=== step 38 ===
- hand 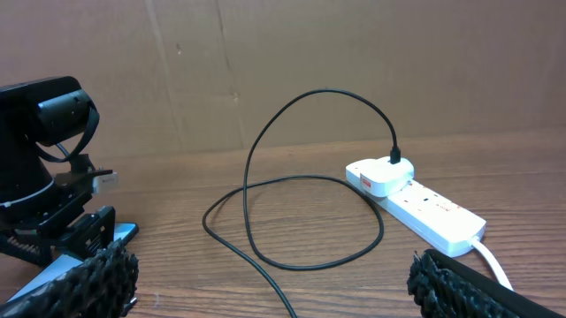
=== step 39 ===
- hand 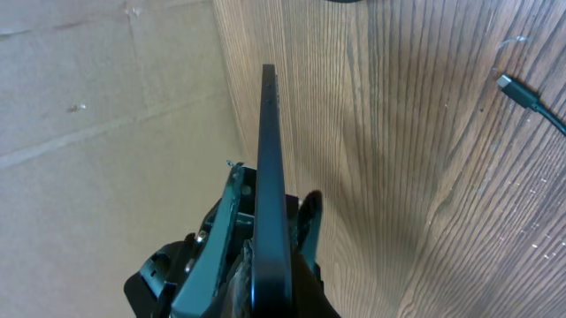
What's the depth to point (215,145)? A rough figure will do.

549 mm

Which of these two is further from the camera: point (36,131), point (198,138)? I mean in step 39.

Point (198,138)

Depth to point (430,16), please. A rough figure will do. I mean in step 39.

222 mm

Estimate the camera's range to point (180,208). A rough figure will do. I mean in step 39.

556 mm

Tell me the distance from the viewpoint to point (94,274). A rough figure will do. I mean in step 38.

74 mm

